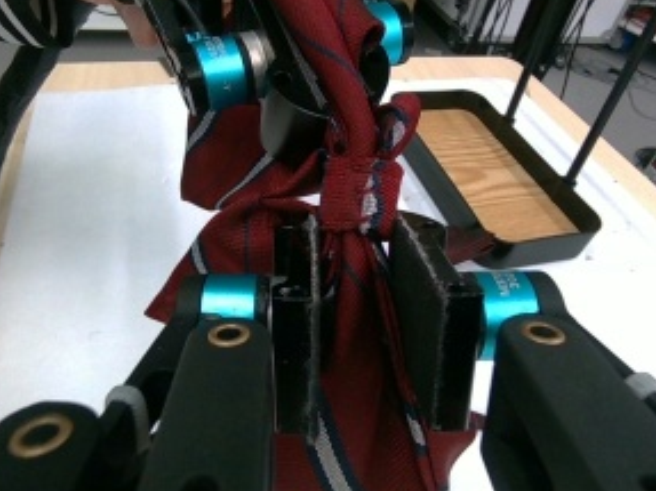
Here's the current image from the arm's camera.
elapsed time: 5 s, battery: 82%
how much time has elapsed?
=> 5 seconds have elapsed.
depth of the point at (x=300, y=213)
(Unit: m) No need to be exact.
=> 0.09
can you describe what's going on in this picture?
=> a gripper's black jaws are positioned around a knotted dark red striped tie, with another gripper at the top of the view. it's all over a table with a white covering, and a black-rimmed tray with a wood-look base sits behind on the right.
What's the distance between the cloth located at (x=339, y=181) and the black tray located at (x=515, y=238)? (Unit: m) No need to be exact.
=> 0.32
Identify whichever of the cloth located at (x=339, y=181) and the black tray located at (x=515, y=238) lies farther from the camera.
=> black tray
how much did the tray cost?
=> i can't tell the price of the tray from a photo.
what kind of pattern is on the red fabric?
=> it has diagonal stripes in navy and a silvery grey.
